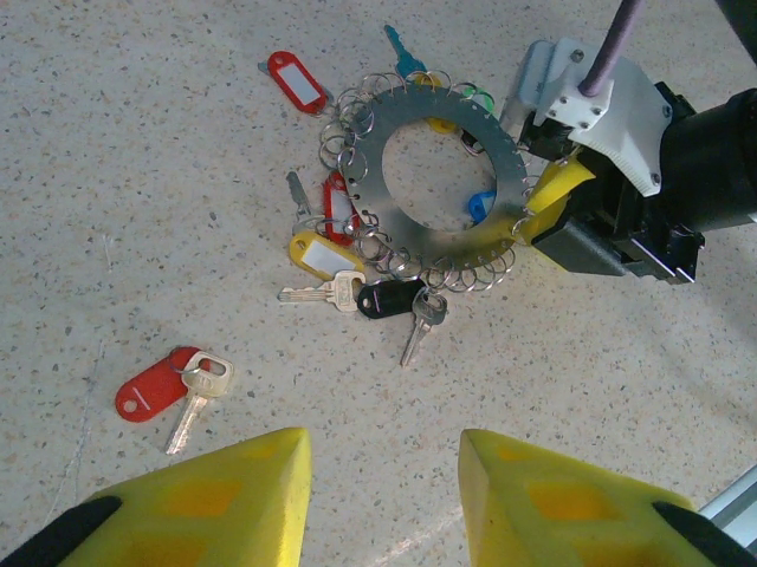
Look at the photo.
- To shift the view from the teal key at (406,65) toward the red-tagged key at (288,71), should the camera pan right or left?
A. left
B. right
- A
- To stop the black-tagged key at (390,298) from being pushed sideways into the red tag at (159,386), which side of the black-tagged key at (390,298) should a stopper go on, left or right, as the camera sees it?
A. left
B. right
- A
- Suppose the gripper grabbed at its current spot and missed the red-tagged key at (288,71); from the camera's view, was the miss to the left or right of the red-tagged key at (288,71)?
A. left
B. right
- B
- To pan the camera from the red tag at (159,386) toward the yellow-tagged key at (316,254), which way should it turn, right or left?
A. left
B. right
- B
